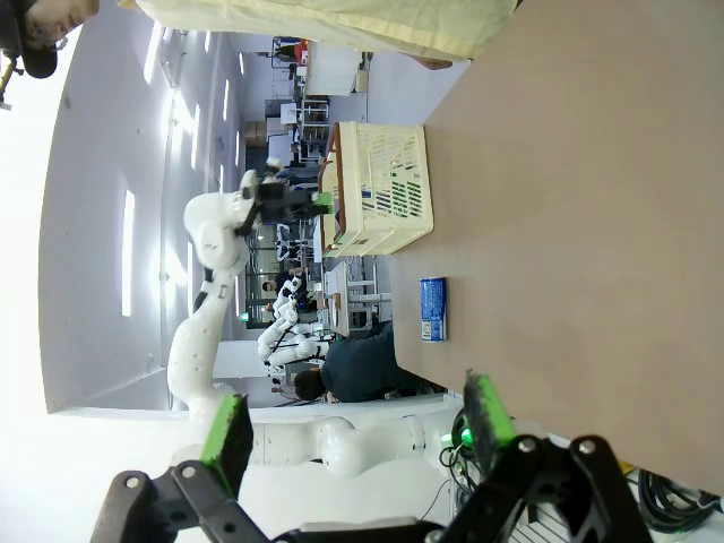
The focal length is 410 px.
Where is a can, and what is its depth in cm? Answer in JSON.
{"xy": [433, 287], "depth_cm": 81.0}
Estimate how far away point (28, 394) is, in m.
1.671
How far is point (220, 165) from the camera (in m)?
4.942
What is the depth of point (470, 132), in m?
0.676
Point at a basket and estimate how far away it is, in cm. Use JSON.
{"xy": [376, 178], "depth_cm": 85.2}
